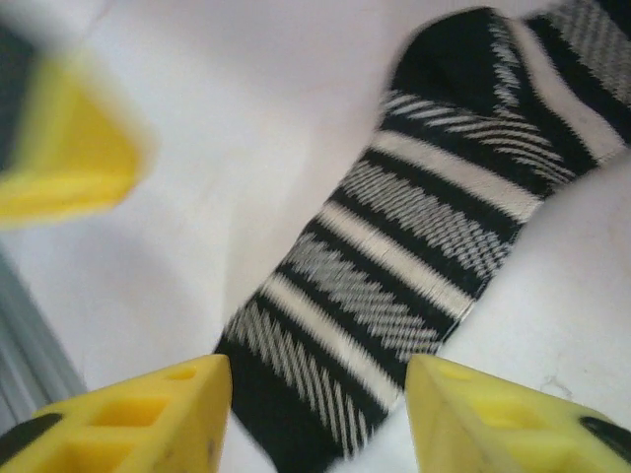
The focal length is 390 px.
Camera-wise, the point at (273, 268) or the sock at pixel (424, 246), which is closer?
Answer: the sock at pixel (424, 246)
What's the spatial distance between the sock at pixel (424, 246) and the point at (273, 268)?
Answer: 8.0 cm
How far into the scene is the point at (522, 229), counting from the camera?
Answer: 14.9 cm
